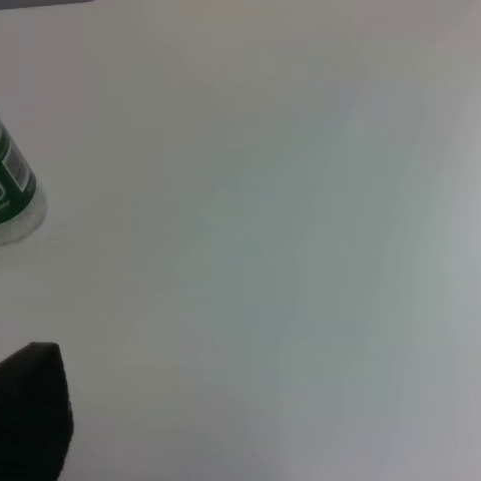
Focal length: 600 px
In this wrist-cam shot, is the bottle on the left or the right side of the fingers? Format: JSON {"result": "left"}
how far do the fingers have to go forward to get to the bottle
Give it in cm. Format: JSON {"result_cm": 28.3}
